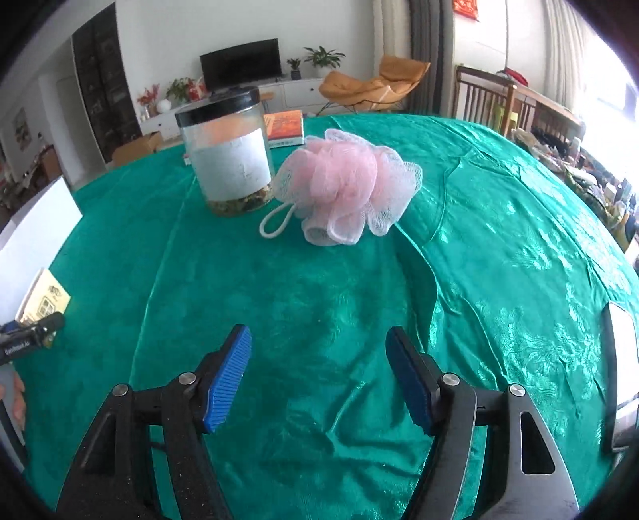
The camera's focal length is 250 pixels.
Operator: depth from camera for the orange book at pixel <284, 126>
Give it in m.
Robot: 0.358
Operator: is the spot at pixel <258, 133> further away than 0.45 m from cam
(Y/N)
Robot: N
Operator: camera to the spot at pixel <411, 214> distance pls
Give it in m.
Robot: 0.212
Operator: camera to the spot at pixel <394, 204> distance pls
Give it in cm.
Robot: 16.5
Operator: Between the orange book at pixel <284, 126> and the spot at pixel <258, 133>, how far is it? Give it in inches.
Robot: 7.8
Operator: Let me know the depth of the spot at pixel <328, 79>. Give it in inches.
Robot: 64.5
